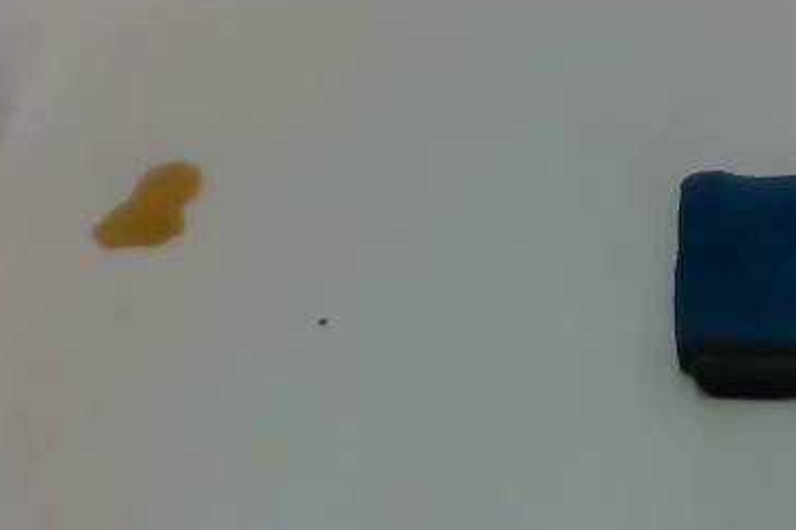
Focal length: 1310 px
<question>Does the right half of the photo contain more or less of the stain at x=148, y=219 than the left half?</question>
<answer>Less.</answer>
<question>If the stain at x=148, y=219 were shoved to the left across the picture, would it head toward the middle or the edge?</question>
<answer>The edge.</answer>
